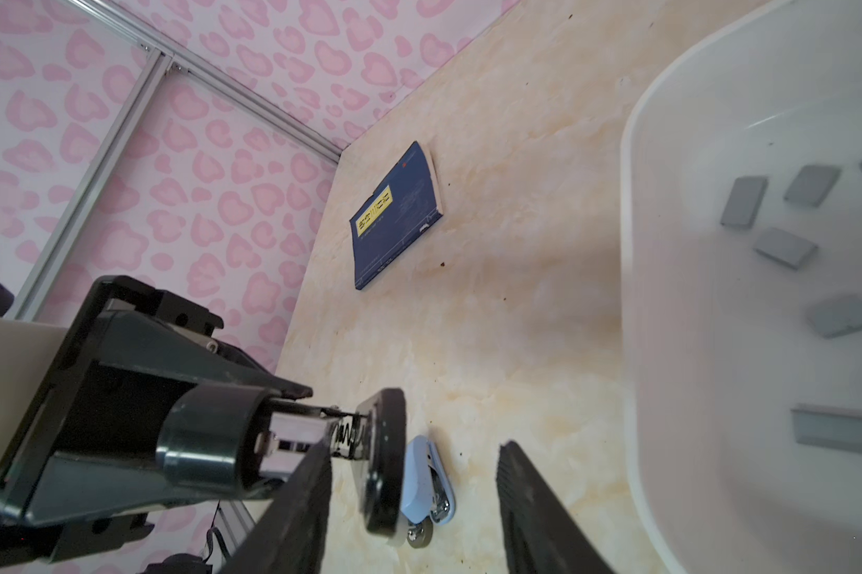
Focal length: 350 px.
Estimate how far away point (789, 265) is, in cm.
17.2
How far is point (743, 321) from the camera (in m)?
0.181
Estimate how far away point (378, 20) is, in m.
0.576
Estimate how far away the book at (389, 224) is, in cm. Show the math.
True size ≈ 18.6 cm
Edges: (354, 268), (432, 172)
Apparent size = sqrt((432 - 354)^2 + (268 - 172)^2) = 124 px
Distance from the camera = focal length * true size / apparent size = 350 * 18.6 / 124 = 52.5 cm
